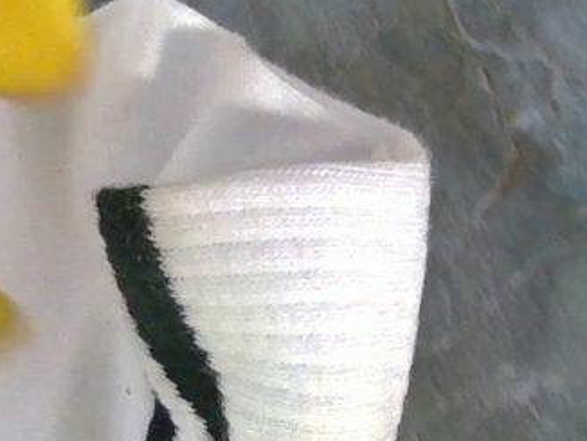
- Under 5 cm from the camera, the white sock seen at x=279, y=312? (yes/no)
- No
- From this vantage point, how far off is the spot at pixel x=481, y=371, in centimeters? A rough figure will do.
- About 9 cm
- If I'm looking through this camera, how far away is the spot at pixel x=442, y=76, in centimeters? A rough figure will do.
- About 10 cm
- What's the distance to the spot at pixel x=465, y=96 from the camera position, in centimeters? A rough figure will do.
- About 10 cm
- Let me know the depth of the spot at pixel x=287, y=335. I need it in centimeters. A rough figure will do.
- About 8 cm
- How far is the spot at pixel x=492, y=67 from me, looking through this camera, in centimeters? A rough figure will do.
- About 10 cm
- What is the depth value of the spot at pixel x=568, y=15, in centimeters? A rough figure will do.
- About 10 cm
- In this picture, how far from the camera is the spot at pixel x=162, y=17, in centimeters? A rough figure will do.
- About 13 cm
